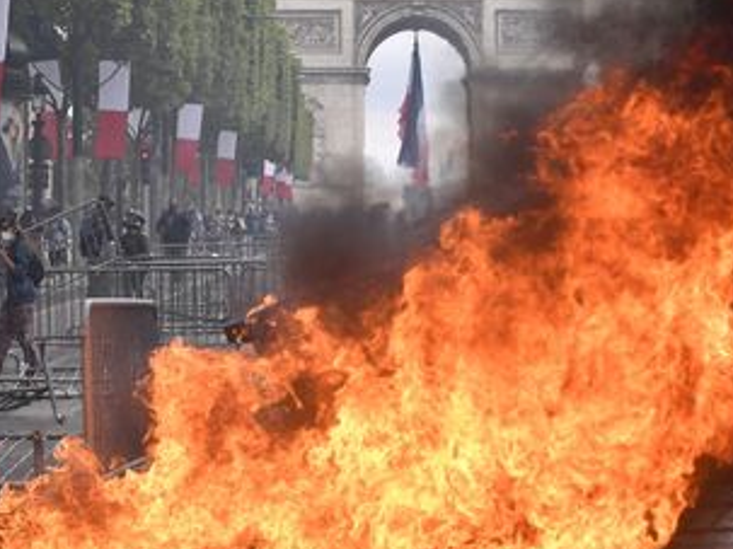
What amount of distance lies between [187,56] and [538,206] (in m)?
51.5

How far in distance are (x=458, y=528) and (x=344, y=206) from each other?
3.60 metres

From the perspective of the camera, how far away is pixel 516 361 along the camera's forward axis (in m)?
8.20

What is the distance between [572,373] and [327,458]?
0.84 meters

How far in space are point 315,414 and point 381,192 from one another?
3.41 metres

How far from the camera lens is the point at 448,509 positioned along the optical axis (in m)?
8.00

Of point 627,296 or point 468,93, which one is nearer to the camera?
point 627,296

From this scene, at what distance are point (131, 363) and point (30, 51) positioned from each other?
33937mm

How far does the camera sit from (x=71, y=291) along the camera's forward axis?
23186 millimetres

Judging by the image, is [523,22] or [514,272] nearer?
[514,272]

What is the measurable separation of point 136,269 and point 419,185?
1197 cm

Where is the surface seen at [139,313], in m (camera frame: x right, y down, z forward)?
(-1.07, 0.18, 11.93)

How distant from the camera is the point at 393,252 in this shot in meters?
9.44

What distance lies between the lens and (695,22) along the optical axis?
340 inches

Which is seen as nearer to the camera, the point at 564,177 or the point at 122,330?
the point at 564,177

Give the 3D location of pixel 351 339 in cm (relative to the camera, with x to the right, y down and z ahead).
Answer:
(-5, 22, 848)

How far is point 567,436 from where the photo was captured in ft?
26.4

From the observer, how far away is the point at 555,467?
8.02 m

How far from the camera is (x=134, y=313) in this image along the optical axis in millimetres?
11833

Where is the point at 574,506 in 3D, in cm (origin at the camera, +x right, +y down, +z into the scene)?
(66, 74, 803)

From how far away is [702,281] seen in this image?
8193 millimetres
